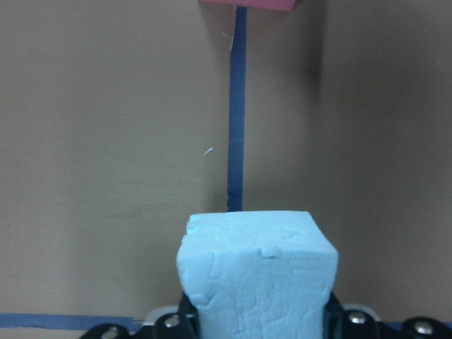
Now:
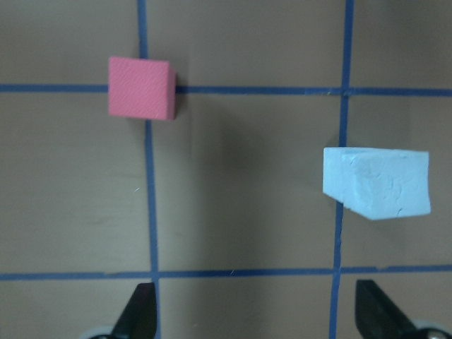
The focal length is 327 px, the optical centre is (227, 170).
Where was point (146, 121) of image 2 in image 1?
[234, 14]
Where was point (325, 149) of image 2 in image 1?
out of view
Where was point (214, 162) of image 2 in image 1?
[362, 99]
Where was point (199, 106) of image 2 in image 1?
out of view
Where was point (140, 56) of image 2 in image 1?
out of view
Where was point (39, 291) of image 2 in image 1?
out of view
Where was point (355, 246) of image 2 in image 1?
out of view
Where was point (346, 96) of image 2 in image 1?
out of view
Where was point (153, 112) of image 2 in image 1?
out of view
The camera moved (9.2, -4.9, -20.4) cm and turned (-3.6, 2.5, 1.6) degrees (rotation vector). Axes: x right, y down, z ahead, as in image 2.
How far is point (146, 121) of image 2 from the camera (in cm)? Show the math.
In image 1: (234, 14)
Lens distortion: small
With the camera's turn undone = (234, 14) rotated by (3.6, -2.5, -1.6) degrees = (215, -12)
Shift in y = -12 - 121 = -133 px
Pixels from centre = -12 - 170 = -182 px
Depth = (focal length * move down - pixels from centre * move ahead) / shift = (327 * (-4.9) - (-182) * (-20.4)) / (-133) = (-1602.3 - 3712.8) / (-133) = -5315.1 / (-133) = 40.0 cm
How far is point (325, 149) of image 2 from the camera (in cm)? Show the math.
In image 1: out of view, so can't triangulate
Depth ~ 41.3 cm
